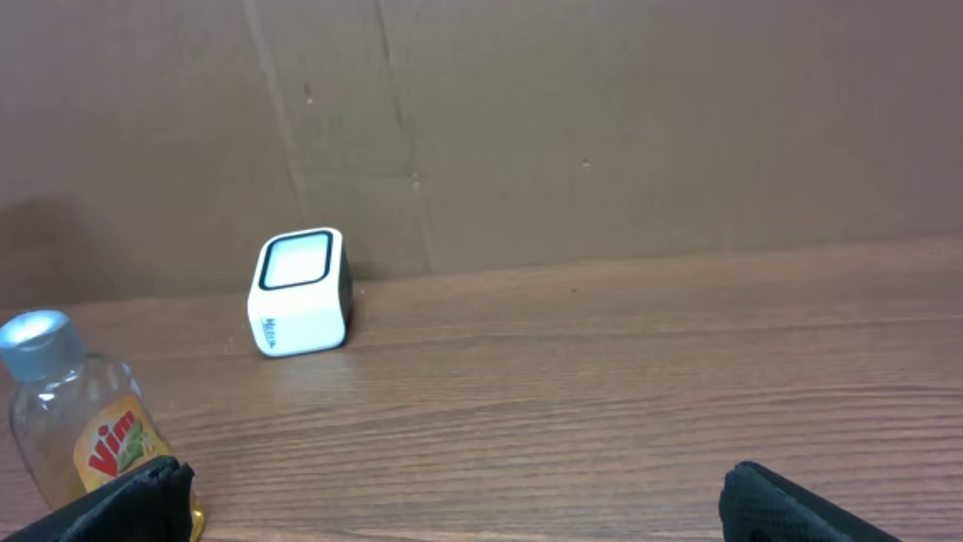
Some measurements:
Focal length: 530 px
The approach-axis offset between the TCP and the bottle at (86, 434) is 0.141 m.
In the left-right direction, the bottle at (86, 434) is displaced from the claw by 0.196 m left.
